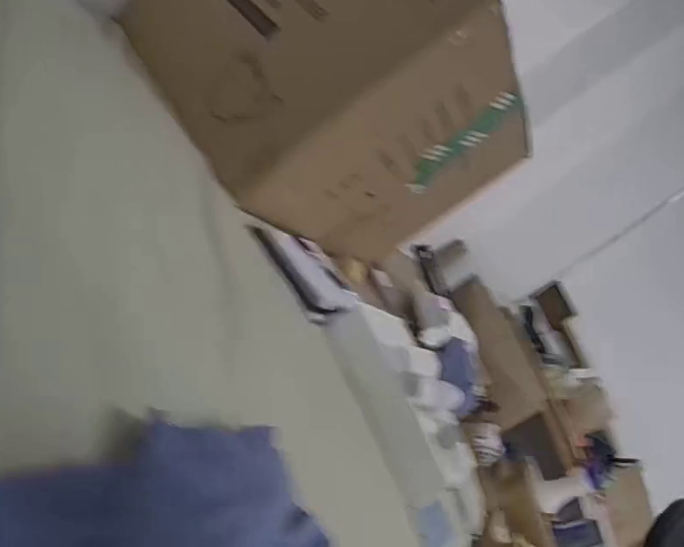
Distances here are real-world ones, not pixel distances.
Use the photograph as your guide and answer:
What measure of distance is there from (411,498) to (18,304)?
541 mm

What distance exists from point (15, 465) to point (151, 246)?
0.927ft

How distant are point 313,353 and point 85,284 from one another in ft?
1.17

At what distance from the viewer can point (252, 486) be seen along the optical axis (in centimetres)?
32.1

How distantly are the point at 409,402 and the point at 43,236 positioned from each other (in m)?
0.49

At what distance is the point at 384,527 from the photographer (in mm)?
515

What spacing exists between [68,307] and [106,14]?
2.906 feet

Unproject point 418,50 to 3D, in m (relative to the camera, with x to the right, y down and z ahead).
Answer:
(0.124, -0.312, 0.668)

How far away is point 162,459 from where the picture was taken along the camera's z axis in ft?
0.87

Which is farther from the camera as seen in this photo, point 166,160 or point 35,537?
point 166,160

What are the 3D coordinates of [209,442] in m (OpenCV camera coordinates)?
(-0.088, 0.116, 0.314)

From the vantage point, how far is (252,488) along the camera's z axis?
0.32m

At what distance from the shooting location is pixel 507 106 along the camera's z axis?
799mm

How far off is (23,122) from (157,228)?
170 millimetres

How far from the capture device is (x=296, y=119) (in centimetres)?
72.6

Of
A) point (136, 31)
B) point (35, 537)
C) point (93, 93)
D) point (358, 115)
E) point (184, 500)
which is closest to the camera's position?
point (35, 537)

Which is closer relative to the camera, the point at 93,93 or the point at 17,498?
the point at 17,498

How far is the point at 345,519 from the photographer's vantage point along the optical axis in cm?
44.5

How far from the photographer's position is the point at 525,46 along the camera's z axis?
1734 mm

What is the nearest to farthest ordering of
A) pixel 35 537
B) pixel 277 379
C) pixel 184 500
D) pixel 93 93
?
1. pixel 35 537
2. pixel 184 500
3. pixel 277 379
4. pixel 93 93

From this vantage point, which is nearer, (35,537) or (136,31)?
(35,537)

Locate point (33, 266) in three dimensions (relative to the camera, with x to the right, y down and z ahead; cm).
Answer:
(-20.2, -1.3, 28.4)

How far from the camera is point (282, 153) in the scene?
722 millimetres
